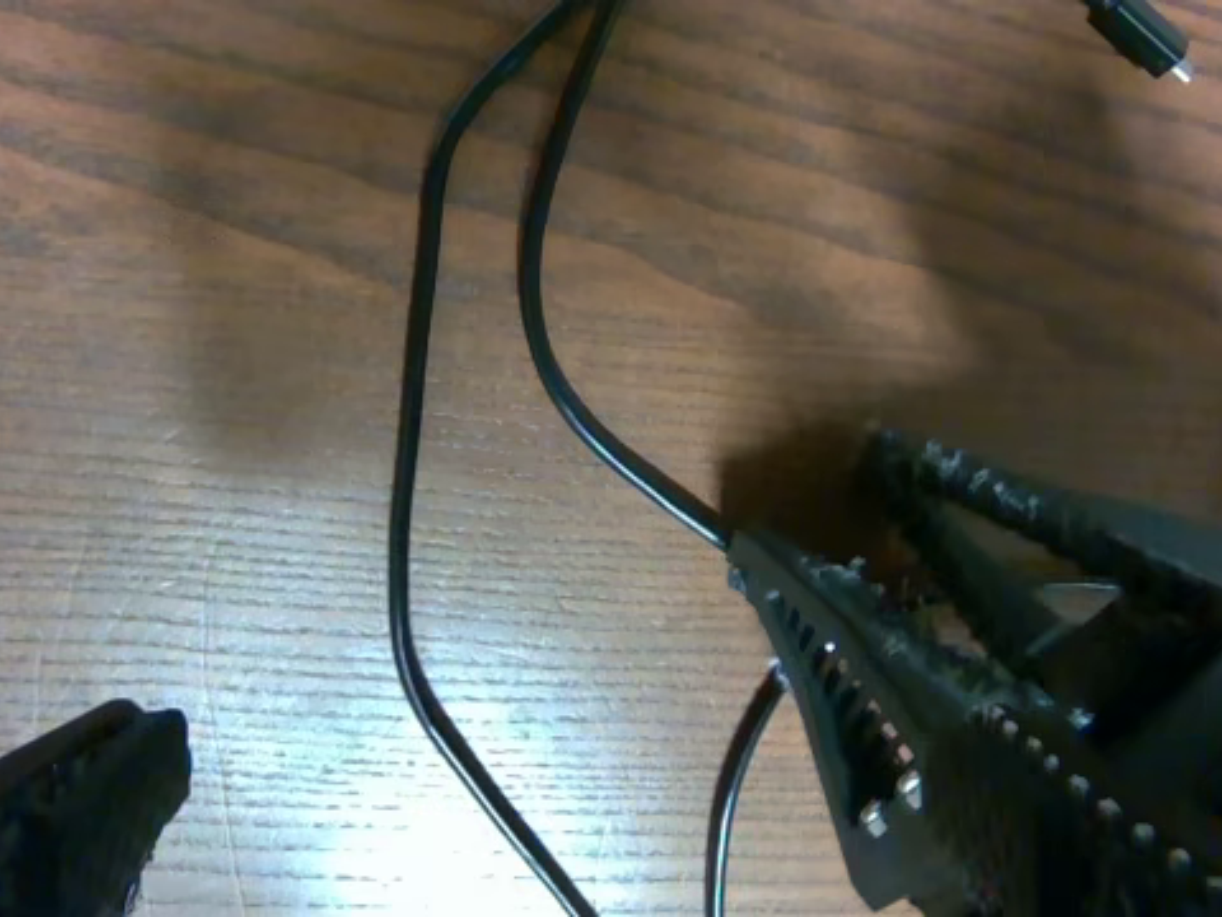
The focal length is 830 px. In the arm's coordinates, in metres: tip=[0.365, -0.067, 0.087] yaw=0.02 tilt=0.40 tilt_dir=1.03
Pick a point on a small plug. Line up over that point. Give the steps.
Small plug: pixel (1162, 42)
Going straight down, the gripper lands at: (463, 560)
Error right in the image: about 0.165 m
Error up in the image: about 0.123 m
Image right, in the arm's axes = (cos(yaw), sin(yaw)) = (cos(0.02), sin(0.02)) = (1.000, 0.020)
Image up, in the arm's axes = (-sin(yaw), cos(yaw)) = (-0.020, 1.000)
Move = error right * image right + error up * image up = 0.165 * (1.000, 0.020) + 0.123 * (-0.020, 1.000) = (0.163, 0.126) m
Goal = tip + move = (0.365, -0.067) + (0.163, 0.126) = (0.528, 0.059) m
Length of the move = sqrt(0.163^2 + 0.126^2) = 0.206 m
Already lined up (within 0.02 m)? 0.206 >= 0.02, so no
